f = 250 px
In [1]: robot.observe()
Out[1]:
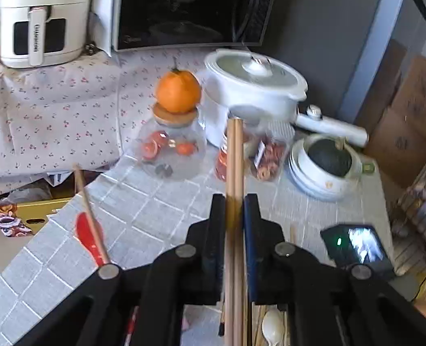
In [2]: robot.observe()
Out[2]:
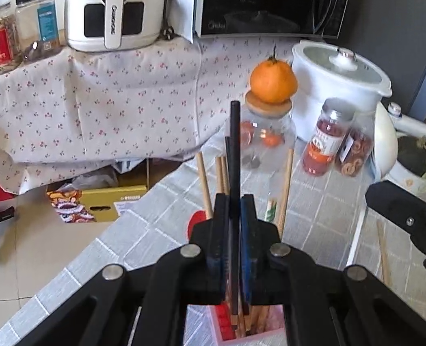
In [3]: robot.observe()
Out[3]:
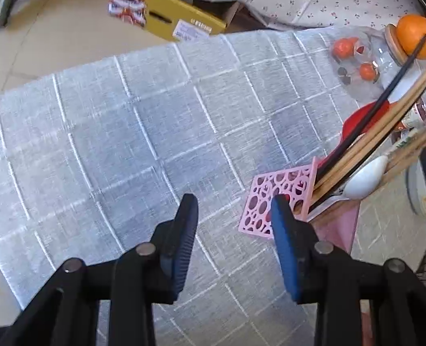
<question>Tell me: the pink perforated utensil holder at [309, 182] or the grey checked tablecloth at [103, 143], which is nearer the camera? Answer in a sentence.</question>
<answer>The closer one is the pink perforated utensil holder.</answer>
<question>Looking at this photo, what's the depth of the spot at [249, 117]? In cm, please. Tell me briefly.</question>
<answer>Roughly 28.7 cm from the viewpoint.</answer>
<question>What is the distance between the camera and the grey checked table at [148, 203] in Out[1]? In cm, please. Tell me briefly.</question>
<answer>42.7 cm from the camera.</answer>
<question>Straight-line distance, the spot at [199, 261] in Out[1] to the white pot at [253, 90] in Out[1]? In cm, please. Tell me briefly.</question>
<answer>Roughly 41.0 cm in a straight line.</answer>
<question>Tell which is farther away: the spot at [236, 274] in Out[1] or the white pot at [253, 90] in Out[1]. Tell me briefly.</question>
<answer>the white pot at [253, 90] in Out[1]</answer>
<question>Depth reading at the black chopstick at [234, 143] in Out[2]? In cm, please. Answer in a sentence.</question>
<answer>That's 13.4 cm.</answer>
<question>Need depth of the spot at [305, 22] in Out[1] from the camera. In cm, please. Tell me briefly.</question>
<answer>Approximately 69.4 cm.</answer>
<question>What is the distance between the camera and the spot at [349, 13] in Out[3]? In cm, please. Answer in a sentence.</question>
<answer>I'd estimate 45.1 cm.</answer>
